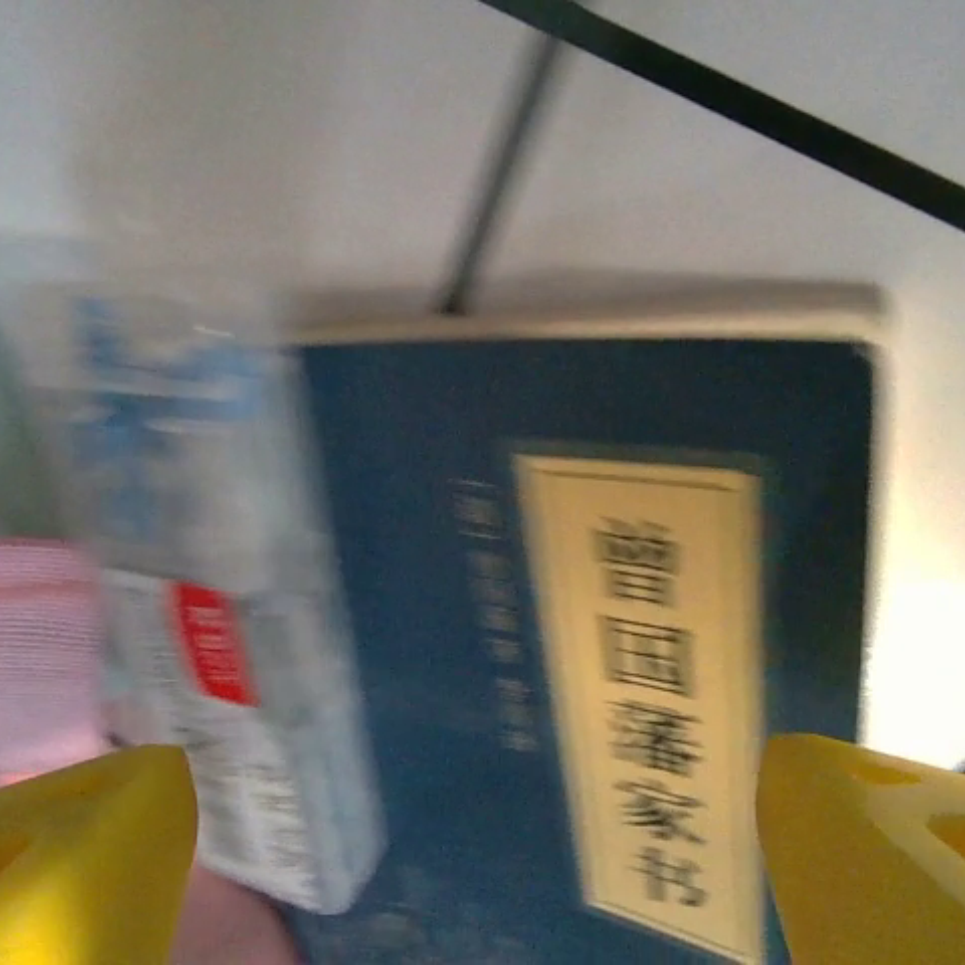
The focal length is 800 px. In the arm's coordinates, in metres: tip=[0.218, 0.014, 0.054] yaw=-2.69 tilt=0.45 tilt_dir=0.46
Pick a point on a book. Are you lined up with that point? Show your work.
Book: pixel (616, 666)
Going straight down, the gripper lands at: (560, 634)
Offset right in the image ≈ 0.009 m
Offset up in the image ≈ -0.003 m
Image right, in the arm's axes = (cos(yaw), sin(yaw)) = (cos(-2.69), sin(-2.69)) = (-0.900, -0.436)
Image up, in the arm's axes = (-sin(yaw), cos(yaw)) = (0.436, -0.900)
Move = offset right * image right + offset up * image up = 0.009 * (-0.900, -0.436) + (-0.003) * (0.436, -0.900) = (-0.009, -0.001) m
New position = tip + move = (0.218, 0.014) + (-0.009, -0.001) = (0.209, 0.013) m
Length of the move = sqrt((-0.009)^2 + (-0.001)^2) = 0.009 m
Lined up (within 0.02 m)? 0.009 < 0.02, so yes
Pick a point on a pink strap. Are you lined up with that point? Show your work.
Pink strap: pixel (15, 614)
Going straight down, the gripper lands at: (560, 634)
Offset right in the image ≈ -0.096 m
Offset up in the image ≈ -0.010 m (measured parallel to the ground, though from here the point appears above the landing spot)
Image right, in the arm's axes = (cos(yaw), sin(yaw)) = (cos(-2.69), sin(-2.69)) = (-0.900, -0.436)
Image up, in the arm's axes = (-sin(yaw), cos(yaw)) = (0.436, -0.900)
Move = offset right * image right + offset up * image up = -0.096 * (-0.900, -0.436) + (-0.010) * (0.436, -0.900) = (0.082, 0.051) m
New position = tip + move = (0.218, 0.014) + (0.082, 0.051) = (0.300, 0.065) m
Length of the move = sqrt(0.082^2 + 0.051^2) = 0.097 m
Lined up (within 0.02 m)? 0.097 >= 0.02, so no
